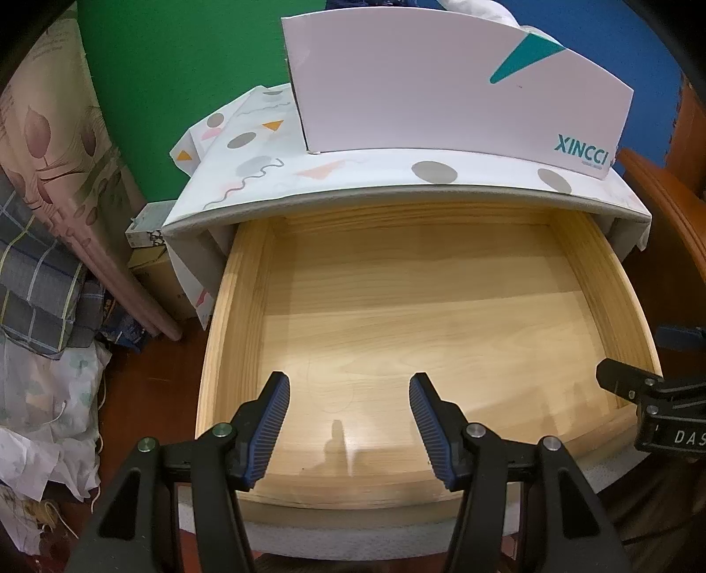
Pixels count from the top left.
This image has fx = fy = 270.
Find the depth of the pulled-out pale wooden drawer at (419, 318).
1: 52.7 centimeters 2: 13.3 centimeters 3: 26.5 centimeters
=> 3: 26.5 centimeters
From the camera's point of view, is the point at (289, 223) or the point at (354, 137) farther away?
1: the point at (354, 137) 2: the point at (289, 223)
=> 2: the point at (289, 223)
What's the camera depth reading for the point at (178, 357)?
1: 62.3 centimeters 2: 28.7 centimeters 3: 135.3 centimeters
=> 1: 62.3 centimeters
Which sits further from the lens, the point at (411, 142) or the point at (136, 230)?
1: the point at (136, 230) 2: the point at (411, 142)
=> 1: the point at (136, 230)
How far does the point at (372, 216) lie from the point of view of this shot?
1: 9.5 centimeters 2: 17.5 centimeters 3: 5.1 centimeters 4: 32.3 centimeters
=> 4: 32.3 centimeters
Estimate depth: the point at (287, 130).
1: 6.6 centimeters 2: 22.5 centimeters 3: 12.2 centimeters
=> 2: 22.5 centimeters
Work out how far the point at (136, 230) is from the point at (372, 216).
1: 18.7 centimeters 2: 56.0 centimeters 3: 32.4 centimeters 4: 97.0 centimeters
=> 2: 56.0 centimeters
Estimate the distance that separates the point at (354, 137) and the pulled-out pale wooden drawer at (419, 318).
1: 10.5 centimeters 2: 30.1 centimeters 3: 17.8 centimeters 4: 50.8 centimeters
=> 3: 17.8 centimeters
